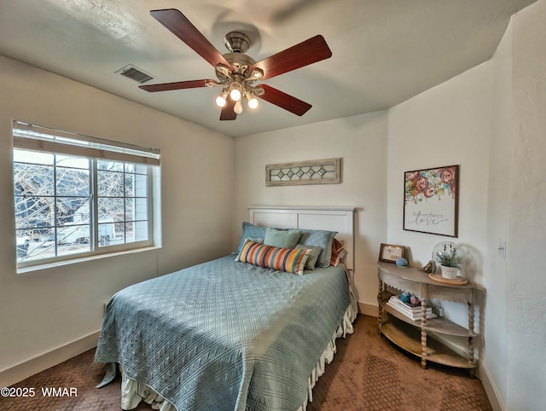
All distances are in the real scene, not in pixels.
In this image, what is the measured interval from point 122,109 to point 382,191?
116 inches

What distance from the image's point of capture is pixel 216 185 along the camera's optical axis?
337cm

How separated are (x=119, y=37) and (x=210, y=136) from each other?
1.81 meters

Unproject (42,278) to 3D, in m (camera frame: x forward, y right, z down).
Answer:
(1.81, -1.88, 0.60)

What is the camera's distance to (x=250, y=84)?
5.00 ft

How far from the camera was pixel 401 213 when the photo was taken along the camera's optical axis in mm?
2373

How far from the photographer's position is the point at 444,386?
1.64m

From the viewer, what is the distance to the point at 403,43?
1.47 meters

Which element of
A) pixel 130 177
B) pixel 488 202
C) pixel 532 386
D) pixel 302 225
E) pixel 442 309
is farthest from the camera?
pixel 302 225

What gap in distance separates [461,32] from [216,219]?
123 inches

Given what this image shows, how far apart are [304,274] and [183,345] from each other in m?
1.25

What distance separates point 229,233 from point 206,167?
1.13 meters

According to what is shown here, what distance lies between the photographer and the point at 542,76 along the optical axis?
1206 millimetres

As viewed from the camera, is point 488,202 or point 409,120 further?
point 409,120

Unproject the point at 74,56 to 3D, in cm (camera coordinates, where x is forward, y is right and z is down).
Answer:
(164, -147, -110)

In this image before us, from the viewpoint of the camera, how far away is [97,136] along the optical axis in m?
2.10

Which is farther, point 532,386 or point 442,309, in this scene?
point 442,309

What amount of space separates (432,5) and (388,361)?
2.52 metres

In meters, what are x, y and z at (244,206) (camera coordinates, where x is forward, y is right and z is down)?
(3.59, -0.46, 0.02)

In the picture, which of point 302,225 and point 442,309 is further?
point 302,225

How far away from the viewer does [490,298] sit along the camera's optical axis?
1585 mm

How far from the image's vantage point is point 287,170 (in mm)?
3205

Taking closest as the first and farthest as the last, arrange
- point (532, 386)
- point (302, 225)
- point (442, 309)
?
point (532, 386)
point (442, 309)
point (302, 225)
